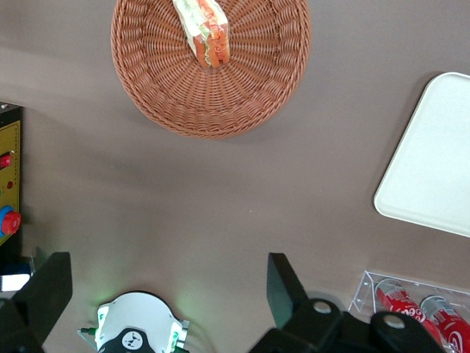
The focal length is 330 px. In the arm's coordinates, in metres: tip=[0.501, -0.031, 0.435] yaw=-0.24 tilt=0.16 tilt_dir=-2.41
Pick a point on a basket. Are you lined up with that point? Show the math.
Basket: pixel (222, 102)
Spot straight below the gripper: (209, 109)
Error right in the picture ≈ 0.021 m
Error up in the picture ≈ 0.010 m
Picture right, in the arm's axes = (cos(yaw), sin(yaw)) = (cos(-0.24), sin(-0.24)) = (0.971, -0.238)
Picture up, in the arm's axes = (-sin(yaw), cos(yaw)) = (0.238, 0.971)
Move = error right × picture right + error up × picture up = 0.021 × (0.971, -0.238) + 0.010 × (0.238, 0.971) = (0.023, 0.005) m
Target = tip + move = (0.501, -0.031) + (0.023, 0.005) = (0.524, -0.026) m
Distance to move = √(0.023² + 0.005²) = 0.024 m
Lined up (within 0.02 m)? 0.024 ≥ 0.02, so no
